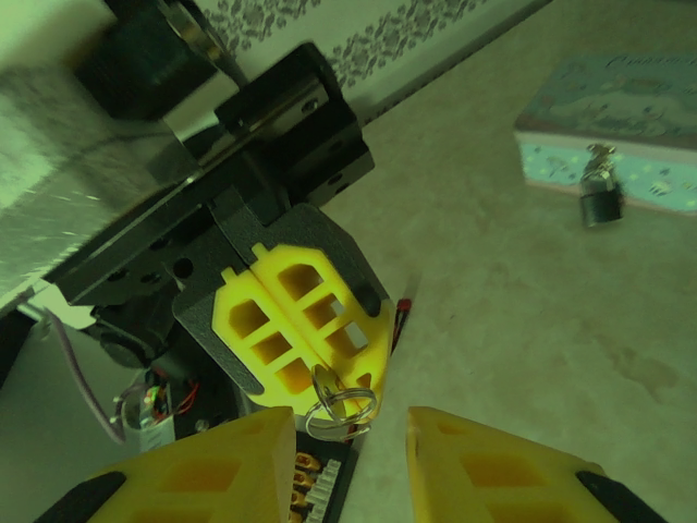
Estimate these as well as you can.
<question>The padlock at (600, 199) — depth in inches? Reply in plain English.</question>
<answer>15.4 inches or so.</answer>
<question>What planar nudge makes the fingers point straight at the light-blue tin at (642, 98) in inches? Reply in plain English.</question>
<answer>Move the gripper 10.4 inches right and 1.7 inches up.</answer>
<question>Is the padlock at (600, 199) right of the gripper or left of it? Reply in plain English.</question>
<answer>Confirmed: right.</answer>
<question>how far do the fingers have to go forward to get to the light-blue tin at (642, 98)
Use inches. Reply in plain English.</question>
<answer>I'd say 13.3 inches.</answer>
